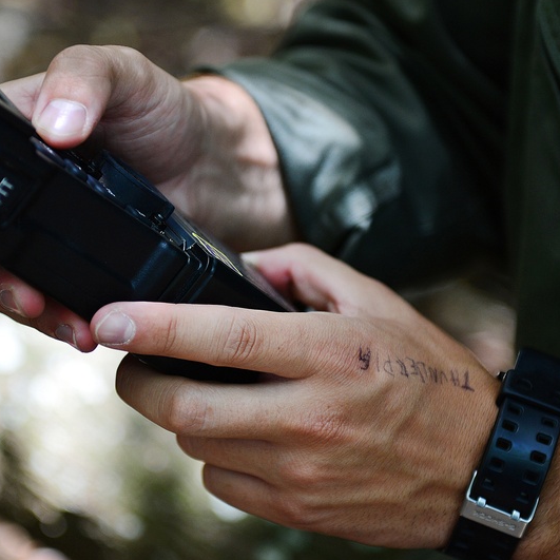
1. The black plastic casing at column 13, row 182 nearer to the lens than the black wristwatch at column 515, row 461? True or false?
True.
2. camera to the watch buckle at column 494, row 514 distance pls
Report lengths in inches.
Approximately 17.6 in.
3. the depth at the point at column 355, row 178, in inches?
Approximately 23.6 in.
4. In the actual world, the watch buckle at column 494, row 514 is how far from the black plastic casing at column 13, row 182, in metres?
Approximately 0.231 m.
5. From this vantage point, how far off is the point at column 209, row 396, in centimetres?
Approximately 41.5 cm.
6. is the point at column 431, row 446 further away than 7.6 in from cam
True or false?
True.
